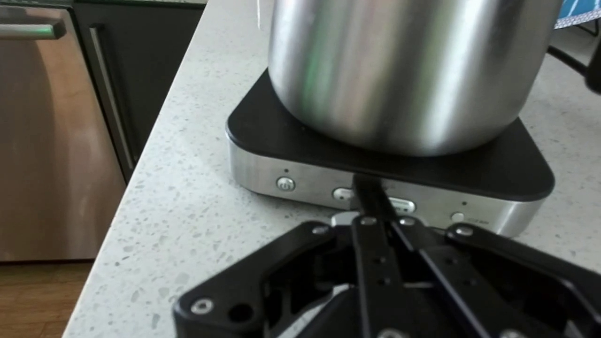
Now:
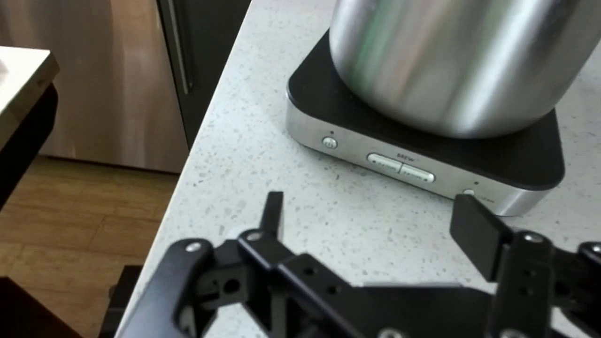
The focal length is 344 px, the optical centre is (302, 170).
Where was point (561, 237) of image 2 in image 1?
[568, 252]
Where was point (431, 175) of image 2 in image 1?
[410, 203]
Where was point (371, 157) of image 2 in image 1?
[337, 194]
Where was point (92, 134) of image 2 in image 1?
[26, 228]
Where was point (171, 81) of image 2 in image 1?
[114, 158]
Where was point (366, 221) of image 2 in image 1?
hidden
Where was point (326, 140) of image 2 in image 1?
[281, 181]
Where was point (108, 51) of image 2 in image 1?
[39, 136]
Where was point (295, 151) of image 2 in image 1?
[246, 202]
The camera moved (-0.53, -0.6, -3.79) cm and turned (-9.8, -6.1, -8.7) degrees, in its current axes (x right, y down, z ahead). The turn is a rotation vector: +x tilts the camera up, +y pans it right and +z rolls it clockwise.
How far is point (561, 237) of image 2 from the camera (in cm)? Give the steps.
In image 1: (568, 252)
Lens distortion: small
With the camera's turn undone = (568, 252) rotated by (9.8, 6.1, 8.7) degrees = (608, 240)
Shift in x = 608 - 561 = 47 px
Pixels from centre = 608 - 302 = 306 px
Depth = (focal length * move right - pixels from centre * move ahead) / shift = (344 * (-0.53) - 306 * (-3.79)) / 47 = (-182.32 - (-1159.74)) / 47 = 977.42 / 47 = 20.8 cm
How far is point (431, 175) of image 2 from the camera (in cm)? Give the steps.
In image 1: (410, 203)
Lens distortion: small
With the camera's turn undone = (410, 203) rotated by (9.8, 6.1, 8.7) degrees = (449, 164)
Shift in x = 449 - 431 = 18 px
Pixels from centre = 449 - 302 = 147 px
Depth = (focal length * move right - pixels from centre * move ahead) / shift = (344 * (-0.53) - 147 * (-3.79)) / 18 = (-182.32 - (-557.13)) / 18 = 374.81 / 18 = 20.8 cm
